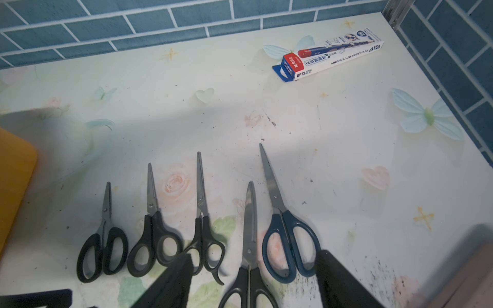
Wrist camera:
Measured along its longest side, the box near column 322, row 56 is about 20.9 centimetres.
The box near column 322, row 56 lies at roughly 32.0 centimetres from the camera.
